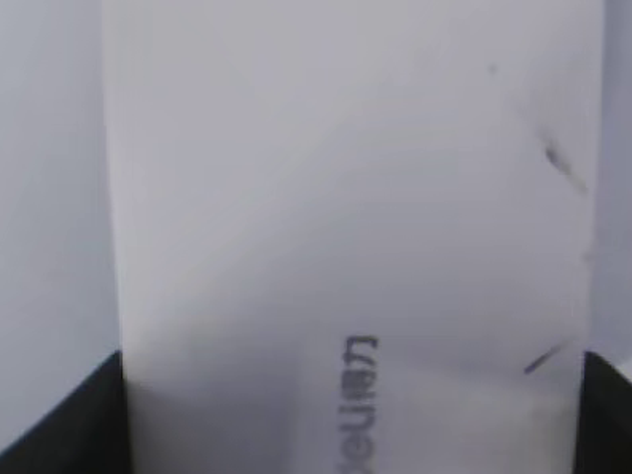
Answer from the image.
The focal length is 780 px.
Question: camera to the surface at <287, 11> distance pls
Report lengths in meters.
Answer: Somewhere near 0.090 m.

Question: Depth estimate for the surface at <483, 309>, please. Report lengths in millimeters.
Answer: Depth: 97 mm.

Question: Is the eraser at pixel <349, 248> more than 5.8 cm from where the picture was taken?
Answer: Yes

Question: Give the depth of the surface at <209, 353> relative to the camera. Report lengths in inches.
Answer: Depth: 3.9 in.

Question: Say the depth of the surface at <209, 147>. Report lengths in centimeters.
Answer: Close to 9.4 cm.

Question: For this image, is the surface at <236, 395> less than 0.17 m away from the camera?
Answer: Yes

